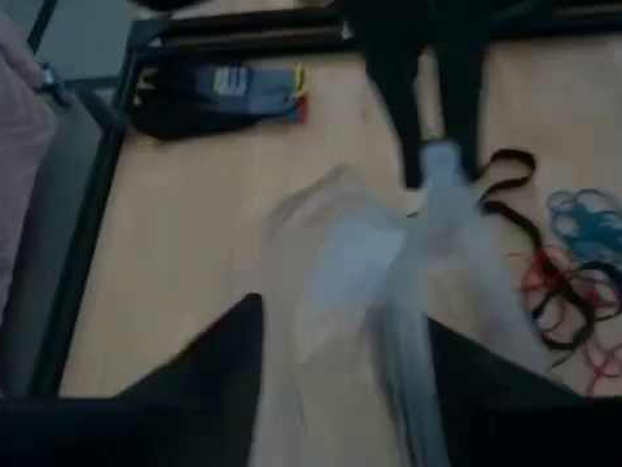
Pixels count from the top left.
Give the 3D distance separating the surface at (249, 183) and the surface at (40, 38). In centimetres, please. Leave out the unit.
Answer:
198.4
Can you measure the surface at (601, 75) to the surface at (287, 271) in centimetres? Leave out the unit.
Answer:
43.8
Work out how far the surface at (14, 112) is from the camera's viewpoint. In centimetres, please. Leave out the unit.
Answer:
108.4
